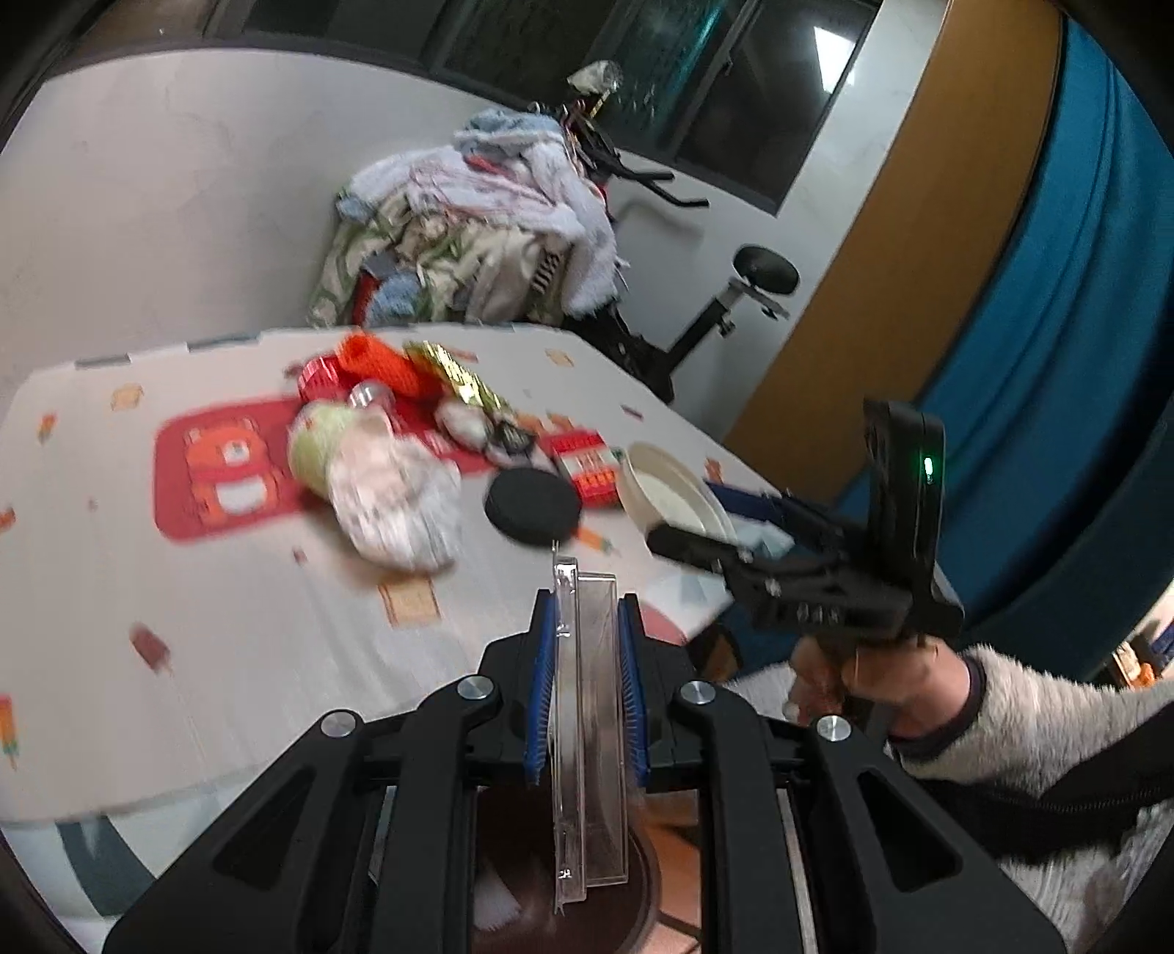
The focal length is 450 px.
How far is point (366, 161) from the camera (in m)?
0.904
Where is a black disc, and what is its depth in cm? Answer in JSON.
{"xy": [532, 505], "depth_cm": 40.5}
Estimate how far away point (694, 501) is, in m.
0.285
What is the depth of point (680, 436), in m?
0.686
